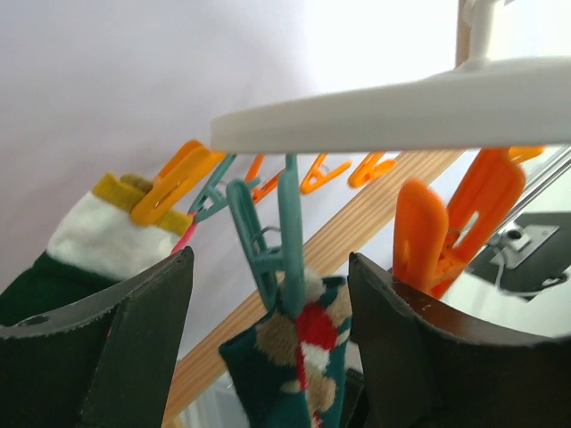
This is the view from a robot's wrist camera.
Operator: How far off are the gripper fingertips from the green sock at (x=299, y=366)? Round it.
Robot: The fingertips are 5 cm from the green sock at (x=299, y=366).
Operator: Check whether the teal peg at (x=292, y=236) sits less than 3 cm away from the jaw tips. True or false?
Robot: True.
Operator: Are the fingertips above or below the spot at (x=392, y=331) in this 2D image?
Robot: In the 2D image, the fingertips are above the spot at (x=392, y=331).
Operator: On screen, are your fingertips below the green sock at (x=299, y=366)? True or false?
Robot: False.
